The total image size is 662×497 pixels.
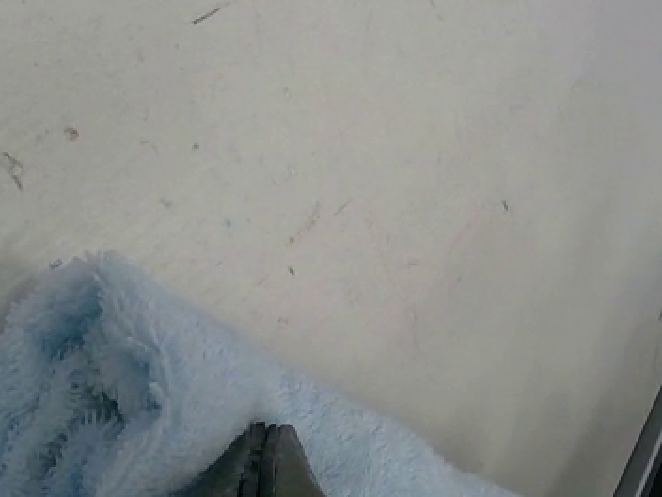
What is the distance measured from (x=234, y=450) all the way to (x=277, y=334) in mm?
68

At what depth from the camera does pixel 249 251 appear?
0.605ft

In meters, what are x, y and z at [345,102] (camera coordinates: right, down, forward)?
(0.004, -0.041, 0.214)

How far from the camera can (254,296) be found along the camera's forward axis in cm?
18.5

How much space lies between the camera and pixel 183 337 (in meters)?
0.14

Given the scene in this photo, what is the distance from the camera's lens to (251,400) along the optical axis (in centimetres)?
14.3

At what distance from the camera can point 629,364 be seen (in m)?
0.36

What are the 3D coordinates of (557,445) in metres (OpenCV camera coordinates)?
(0.095, 0.082, 0.302)

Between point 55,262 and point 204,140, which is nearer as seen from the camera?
point 55,262

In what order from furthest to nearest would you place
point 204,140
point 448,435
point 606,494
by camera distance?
point 606,494 > point 448,435 > point 204,140

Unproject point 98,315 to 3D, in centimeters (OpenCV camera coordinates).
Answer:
(-4.6, 1.3, 14.2)

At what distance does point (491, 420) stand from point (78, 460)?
0.562 ft

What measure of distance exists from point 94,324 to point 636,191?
1.008 ft

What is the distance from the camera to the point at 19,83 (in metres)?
0.14

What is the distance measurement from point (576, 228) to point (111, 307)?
0.23 meters

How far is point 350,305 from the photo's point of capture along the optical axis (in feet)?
0.69

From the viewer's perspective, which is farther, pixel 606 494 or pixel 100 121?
pixel 606 494

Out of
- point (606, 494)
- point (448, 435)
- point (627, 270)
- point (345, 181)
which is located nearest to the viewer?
point (345, 181)

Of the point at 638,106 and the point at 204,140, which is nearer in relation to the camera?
the point at 204,140

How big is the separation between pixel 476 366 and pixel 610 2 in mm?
198

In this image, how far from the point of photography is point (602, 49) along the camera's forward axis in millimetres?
347

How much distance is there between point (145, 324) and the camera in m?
0.14

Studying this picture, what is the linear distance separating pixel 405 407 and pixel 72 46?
0.463 ft
